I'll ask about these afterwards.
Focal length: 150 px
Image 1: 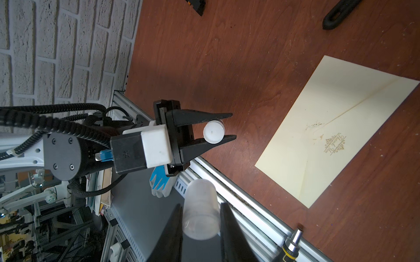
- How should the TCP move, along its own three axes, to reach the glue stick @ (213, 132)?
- Right 0.7 inches, up 0.1 inches, forward 3.8 inches.
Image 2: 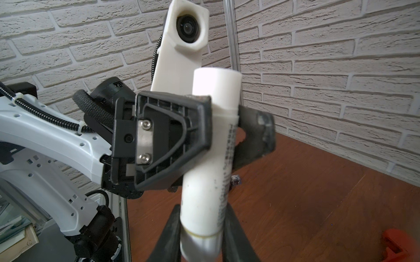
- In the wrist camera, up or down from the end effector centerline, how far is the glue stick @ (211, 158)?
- Up 1.9 inches.
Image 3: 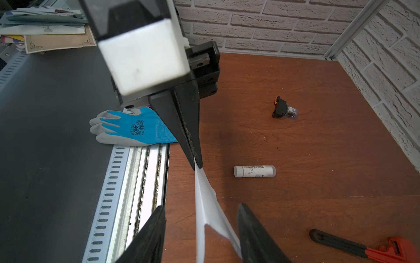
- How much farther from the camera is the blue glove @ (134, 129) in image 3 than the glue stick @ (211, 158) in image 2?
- 12.2 inches.
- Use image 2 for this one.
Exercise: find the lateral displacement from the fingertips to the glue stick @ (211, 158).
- Right 0.2 inches.
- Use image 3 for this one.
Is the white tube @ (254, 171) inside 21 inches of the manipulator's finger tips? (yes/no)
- Yes.
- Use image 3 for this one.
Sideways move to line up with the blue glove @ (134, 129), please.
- Left 6.5 inches.
